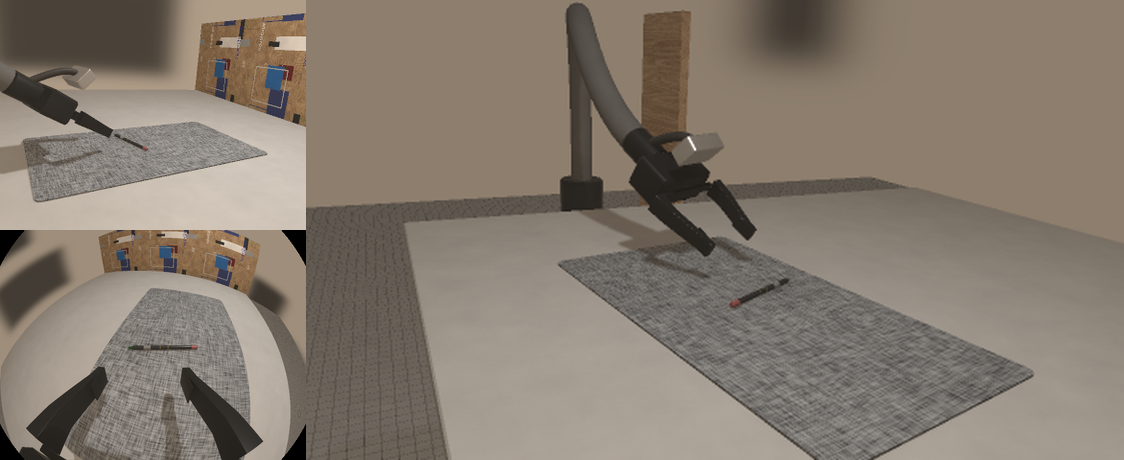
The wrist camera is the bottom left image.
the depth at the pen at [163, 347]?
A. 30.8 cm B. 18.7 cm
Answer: B. 18.7 cm
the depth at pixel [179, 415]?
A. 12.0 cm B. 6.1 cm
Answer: A. 12.0 cm
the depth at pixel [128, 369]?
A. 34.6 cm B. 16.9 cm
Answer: B. 16.9 cm
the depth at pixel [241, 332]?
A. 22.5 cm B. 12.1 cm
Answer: A. 22.5 cm
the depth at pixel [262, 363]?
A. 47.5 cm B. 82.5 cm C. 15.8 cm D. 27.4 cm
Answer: C. 15.8 cm
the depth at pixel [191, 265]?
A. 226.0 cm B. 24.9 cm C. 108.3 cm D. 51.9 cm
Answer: D. 51.9 cm
